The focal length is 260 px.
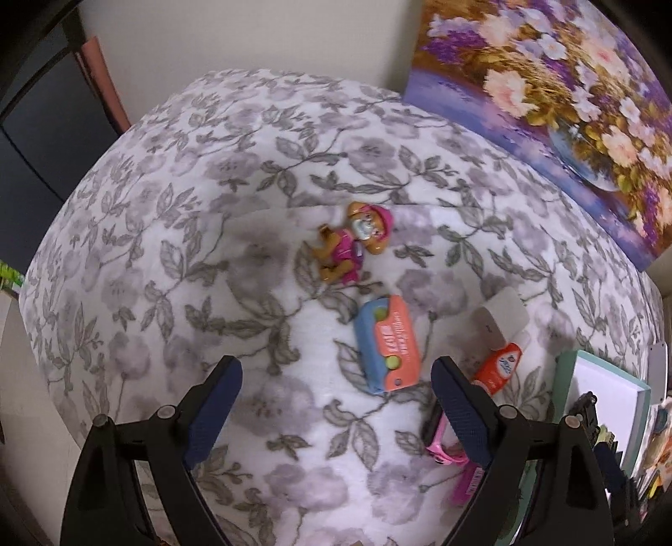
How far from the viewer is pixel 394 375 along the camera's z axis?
6.73 inches

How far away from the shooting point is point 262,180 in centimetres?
25.7

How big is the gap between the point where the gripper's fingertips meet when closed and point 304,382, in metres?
0.072

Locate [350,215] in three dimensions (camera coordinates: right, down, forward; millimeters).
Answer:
(14, -62, 213)

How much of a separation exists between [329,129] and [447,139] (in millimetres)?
163

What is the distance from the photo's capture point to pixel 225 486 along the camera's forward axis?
0.499ft

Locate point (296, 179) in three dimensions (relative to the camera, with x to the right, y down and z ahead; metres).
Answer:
(-0.041, -0.116, 0.257)

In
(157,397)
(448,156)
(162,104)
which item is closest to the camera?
(157,397)

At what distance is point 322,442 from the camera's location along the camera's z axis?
170 mm

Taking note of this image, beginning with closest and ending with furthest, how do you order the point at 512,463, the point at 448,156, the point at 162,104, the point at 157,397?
the point at 512,463, the point at 157,397, the point at 448,156, the point at 162,104

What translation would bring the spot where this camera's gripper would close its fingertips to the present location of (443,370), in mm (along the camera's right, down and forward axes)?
(46, 0, -33)

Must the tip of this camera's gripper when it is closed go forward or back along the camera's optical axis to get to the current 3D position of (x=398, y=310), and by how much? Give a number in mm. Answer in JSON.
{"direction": "forward", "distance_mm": 57}

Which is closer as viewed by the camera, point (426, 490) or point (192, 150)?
point (426, 490)

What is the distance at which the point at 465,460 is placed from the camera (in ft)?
0.508

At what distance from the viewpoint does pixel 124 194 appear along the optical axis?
0.853 feet

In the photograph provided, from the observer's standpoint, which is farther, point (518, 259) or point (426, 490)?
point (518, 259)

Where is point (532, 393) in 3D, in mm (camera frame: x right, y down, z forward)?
(189, 101, 178)

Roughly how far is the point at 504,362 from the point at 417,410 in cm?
8.3

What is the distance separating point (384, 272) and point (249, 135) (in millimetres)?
256

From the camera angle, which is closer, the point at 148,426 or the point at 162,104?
the point at 148,426

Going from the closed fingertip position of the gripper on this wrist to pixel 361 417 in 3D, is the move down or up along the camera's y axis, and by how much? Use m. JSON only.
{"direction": "down", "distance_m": 0.063}

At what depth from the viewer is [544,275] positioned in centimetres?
22.0

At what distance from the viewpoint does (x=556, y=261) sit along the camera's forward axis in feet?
0.735

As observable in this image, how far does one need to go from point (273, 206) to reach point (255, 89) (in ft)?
0.981

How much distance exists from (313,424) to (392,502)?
97mm

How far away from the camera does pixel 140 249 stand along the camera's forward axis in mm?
227

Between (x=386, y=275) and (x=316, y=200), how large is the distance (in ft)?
0.337
